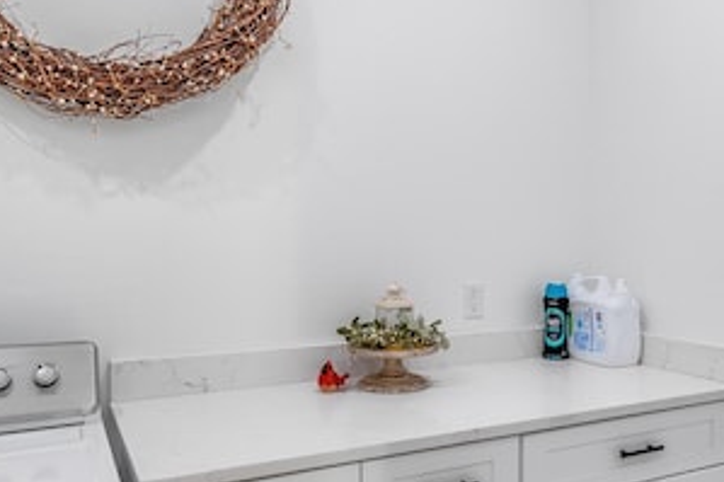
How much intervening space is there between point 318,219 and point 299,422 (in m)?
0.59

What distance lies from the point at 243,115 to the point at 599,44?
1157mm

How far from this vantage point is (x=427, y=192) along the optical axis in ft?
7.02

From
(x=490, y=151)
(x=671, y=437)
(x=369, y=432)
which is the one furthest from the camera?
(x=490, y=151)

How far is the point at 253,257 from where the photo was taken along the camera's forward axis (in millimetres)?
1926

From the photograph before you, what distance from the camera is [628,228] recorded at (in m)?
2.24

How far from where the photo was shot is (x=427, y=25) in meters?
2.13

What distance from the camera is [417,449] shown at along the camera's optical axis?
149 cm

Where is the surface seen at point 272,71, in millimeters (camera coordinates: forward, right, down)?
(1940, -218, -423)

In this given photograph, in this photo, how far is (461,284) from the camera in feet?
7.18

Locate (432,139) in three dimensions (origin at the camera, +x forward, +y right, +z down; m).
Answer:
(2.15, 0.20, -0.28)

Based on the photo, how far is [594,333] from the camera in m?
2.15

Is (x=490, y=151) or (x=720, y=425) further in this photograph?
(x=490, y=151)

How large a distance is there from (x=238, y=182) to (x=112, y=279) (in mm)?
368

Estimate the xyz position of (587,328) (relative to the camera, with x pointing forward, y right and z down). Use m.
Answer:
(2.18, 0.65, 0.25)

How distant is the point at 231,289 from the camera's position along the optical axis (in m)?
1.91

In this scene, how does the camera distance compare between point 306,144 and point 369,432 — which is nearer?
point 369,432

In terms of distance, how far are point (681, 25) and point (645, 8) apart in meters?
0.15

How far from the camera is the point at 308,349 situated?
1965 mm

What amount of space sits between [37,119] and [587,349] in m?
1.54

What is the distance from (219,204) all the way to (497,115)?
2.84ft

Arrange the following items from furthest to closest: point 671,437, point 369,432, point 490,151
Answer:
point 490,151
point 671,437
point 369,432
